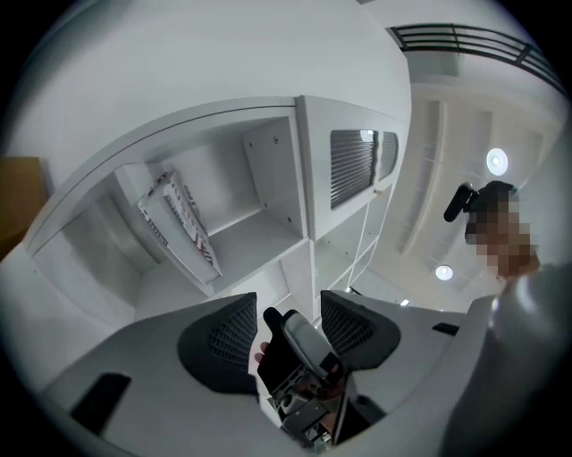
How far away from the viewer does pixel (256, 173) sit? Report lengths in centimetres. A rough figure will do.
Maybe 38 cm.

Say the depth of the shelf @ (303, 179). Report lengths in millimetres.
Approximately 248 mm.

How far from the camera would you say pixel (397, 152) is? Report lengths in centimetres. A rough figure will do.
Around 47 cm.

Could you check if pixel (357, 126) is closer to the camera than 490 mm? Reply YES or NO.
YES

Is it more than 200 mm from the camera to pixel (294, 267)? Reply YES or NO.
YES

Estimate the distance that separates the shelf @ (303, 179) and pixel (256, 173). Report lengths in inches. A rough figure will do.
About 7 in.

